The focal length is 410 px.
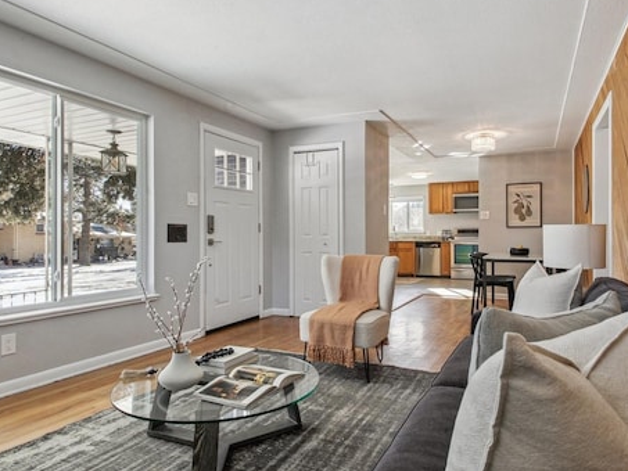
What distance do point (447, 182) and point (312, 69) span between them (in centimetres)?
733

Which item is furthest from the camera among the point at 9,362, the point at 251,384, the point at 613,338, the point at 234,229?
the point at 234,229

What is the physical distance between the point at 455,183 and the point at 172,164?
7.56m

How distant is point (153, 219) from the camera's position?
3841mm

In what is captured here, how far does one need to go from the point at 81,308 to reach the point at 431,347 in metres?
2.93

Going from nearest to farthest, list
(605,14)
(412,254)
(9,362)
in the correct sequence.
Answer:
(605,14) → (9,362) → (412,254)

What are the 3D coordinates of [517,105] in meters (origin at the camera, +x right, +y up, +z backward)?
(2.15, 1.36, -4.18)

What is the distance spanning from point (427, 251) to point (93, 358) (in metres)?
7.80

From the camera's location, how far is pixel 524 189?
21.7 feet

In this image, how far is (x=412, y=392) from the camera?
2696mm

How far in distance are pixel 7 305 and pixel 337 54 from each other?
9.52ft

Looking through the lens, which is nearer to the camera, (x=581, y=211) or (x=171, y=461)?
(x=171, y=461)

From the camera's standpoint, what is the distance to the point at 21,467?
197 cm

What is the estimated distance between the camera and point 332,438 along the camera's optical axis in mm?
2122

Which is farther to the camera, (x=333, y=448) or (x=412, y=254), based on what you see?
(x=412, y=254)

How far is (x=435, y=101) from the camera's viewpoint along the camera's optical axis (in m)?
4.12

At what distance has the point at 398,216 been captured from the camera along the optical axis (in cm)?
1127

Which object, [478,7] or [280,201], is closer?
[478,7]

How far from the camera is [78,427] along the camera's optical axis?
7.70 ft

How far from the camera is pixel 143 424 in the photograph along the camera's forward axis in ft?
7.77

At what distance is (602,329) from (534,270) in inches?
63.0

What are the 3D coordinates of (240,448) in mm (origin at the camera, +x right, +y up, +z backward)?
(-348, -1029, -2050)

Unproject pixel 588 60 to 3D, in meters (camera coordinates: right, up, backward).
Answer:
(2.08, 1.33, -2.96)
